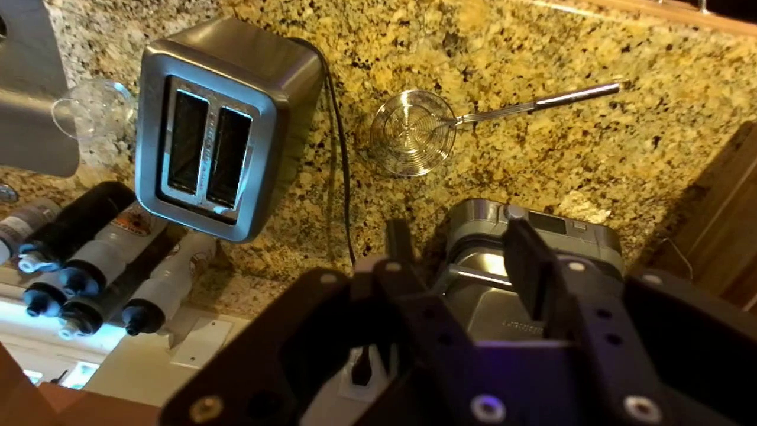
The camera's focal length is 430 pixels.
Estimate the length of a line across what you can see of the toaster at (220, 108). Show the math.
Actual span ≈ 31.1 cm
Opposite edges: (186, 225), (246, 23)
Apparent span = √((246 - 186)² + (225 - 23)²) = 211 px
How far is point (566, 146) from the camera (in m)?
0.71
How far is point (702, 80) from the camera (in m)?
0.63
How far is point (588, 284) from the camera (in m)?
0.12
